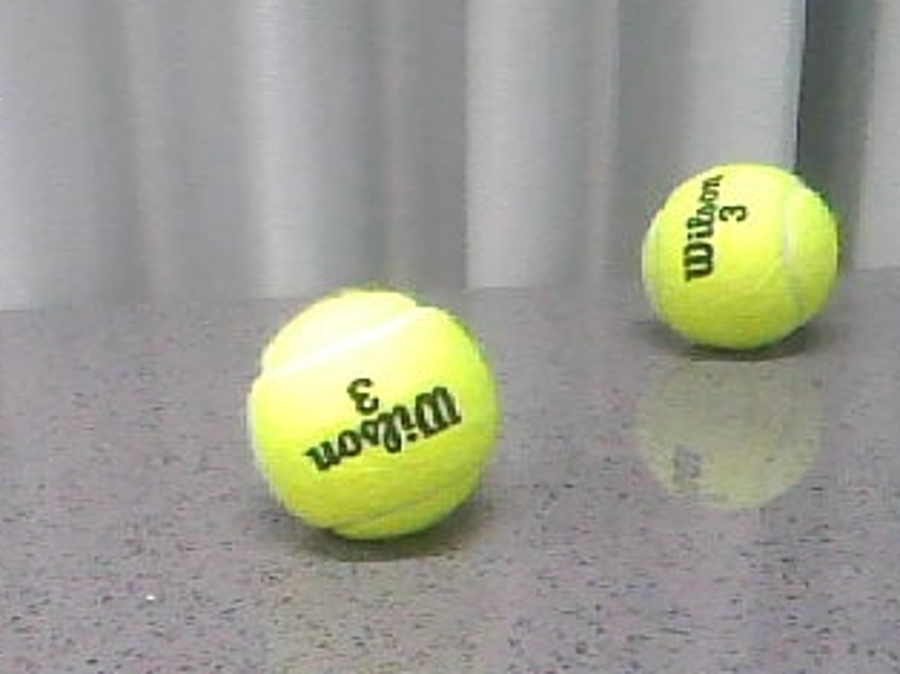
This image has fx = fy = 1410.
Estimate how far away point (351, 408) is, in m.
0.359
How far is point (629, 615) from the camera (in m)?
0.342
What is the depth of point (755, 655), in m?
0.320
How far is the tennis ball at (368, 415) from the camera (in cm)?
37.3
